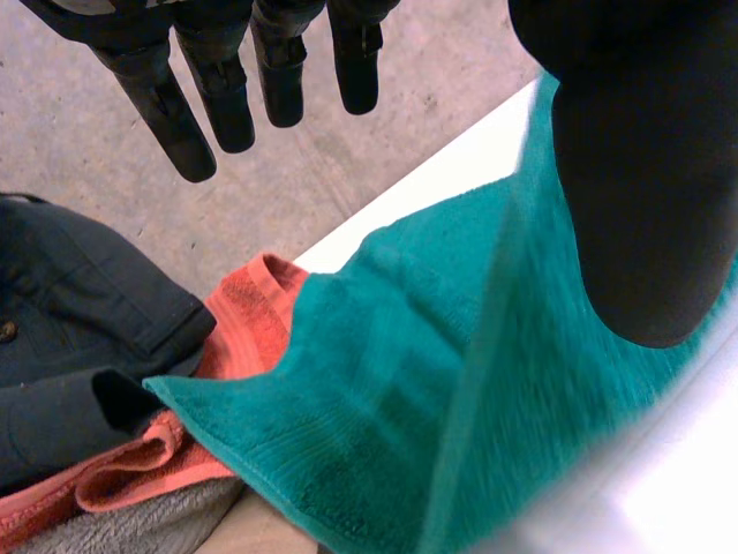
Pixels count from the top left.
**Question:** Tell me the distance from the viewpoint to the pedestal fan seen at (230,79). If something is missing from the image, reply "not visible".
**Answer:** not visible

**Question:** Work out how far the spot at (360,465) is from the camera's viewpoint.
**Answer:** Roughly 228 mm.

**Question:** The spot at (400,439) vs the spot at (324,522), which is nearer the lens?
**Answer:** The spot at (324,522).

**Question:** Does this frame include the towel? (Y/N)
**Answer:** Y.

